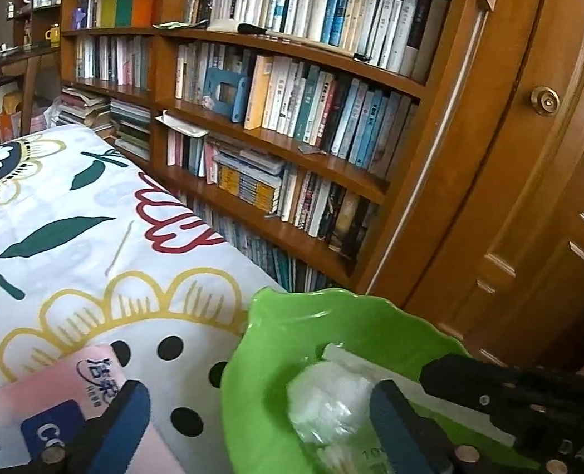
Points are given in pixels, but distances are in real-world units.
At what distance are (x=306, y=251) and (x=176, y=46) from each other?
2.494ft

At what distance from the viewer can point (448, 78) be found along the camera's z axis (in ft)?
1.89

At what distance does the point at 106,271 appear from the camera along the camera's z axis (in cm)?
23.9

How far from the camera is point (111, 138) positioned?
1.28 metres

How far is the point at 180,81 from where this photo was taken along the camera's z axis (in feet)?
3.29

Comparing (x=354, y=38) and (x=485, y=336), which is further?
(x=485, y=336)

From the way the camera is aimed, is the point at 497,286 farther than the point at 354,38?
Yes

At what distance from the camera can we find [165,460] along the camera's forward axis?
11.2 centimetres

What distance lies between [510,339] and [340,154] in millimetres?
763

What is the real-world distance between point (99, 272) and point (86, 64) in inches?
59.44

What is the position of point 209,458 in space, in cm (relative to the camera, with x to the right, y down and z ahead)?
(-4.4, 11.9, 15.4)

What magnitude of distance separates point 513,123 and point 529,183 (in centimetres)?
15.2

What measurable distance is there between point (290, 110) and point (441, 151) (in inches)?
15.89

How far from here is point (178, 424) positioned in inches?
6.49

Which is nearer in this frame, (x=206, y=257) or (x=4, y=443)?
(x=4, y=443)

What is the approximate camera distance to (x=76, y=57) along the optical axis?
1232 mm

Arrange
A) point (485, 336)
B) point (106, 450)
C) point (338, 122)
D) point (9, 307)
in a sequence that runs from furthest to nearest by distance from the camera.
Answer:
1. point (485, 336)
2. point (338, 122)
3. point (9, 307)
4. point (106, 450)

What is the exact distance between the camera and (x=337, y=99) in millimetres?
781

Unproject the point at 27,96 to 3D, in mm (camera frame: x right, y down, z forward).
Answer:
(-1231, -752, 1198)

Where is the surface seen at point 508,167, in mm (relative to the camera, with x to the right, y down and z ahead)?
(535, -192, 724)

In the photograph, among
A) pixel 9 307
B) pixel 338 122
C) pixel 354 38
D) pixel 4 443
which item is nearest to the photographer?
pixel 4 443

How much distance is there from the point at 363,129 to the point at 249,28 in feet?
1.29

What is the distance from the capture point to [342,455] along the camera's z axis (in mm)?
155
